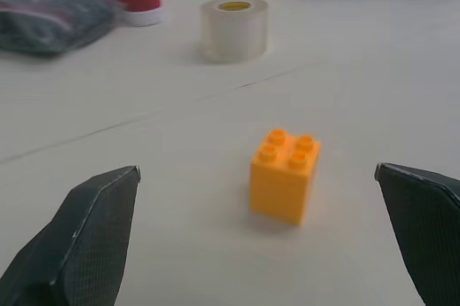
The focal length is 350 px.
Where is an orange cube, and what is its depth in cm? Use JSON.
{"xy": [285, 175], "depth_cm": 17.9}
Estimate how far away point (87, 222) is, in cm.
6.6
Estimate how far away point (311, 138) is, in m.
0.189
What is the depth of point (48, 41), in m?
0.405
